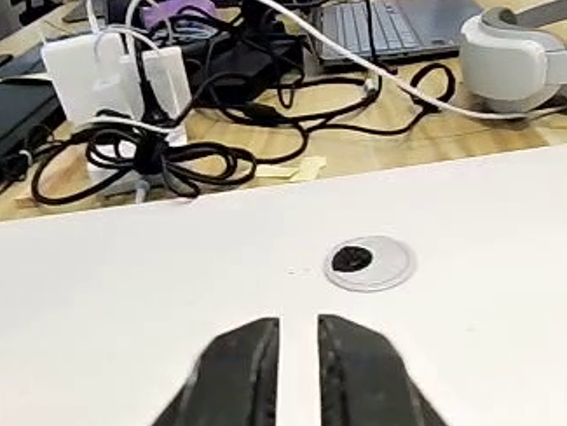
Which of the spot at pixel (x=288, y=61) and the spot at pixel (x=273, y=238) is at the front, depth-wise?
The spot at pixel (x=273, y=238).
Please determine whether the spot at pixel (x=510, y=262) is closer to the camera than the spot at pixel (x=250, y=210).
Yes.
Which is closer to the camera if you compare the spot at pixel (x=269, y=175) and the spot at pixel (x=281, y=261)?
The spot at pixel (x=281, y=261).
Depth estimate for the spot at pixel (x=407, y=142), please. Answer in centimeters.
50.0 cm.
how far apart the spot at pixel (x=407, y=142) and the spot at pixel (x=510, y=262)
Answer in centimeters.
21.4 cm.
